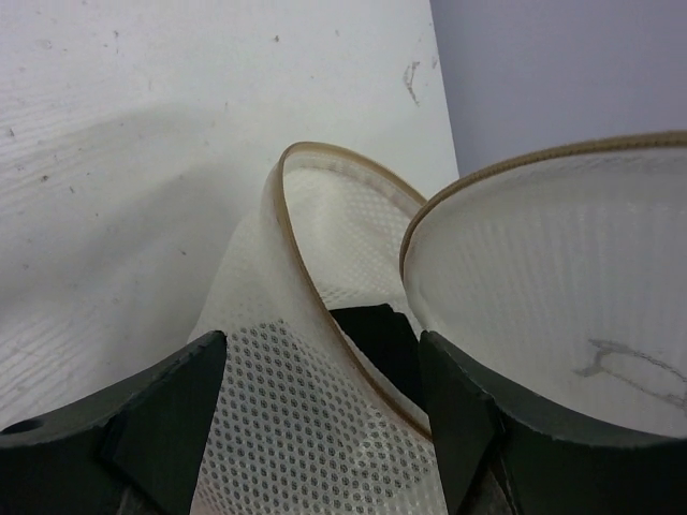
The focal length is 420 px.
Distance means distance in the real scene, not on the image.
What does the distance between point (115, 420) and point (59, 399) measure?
5.83 inches

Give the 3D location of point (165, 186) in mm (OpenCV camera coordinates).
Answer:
(-98, -40, 221)

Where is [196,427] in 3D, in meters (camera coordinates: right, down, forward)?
(-0.040, 0.043, 0.108)

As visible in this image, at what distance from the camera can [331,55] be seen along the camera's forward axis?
33.2 centimetres

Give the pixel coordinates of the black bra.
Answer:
[381, 338]

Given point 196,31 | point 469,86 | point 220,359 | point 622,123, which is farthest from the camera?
point 469,86

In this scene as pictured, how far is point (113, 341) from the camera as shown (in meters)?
0.202

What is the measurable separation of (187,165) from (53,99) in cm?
6.8

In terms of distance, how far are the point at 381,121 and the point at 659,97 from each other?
332 millimetres

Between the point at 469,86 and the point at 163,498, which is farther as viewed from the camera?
the point at 469,86

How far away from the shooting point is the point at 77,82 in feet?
0.604

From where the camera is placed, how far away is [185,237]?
233mm

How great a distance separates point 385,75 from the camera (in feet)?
1.325

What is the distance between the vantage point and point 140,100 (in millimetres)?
208

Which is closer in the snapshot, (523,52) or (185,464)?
(185,464)

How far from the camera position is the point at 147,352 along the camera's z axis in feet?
0.711

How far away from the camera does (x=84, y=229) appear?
189 mm
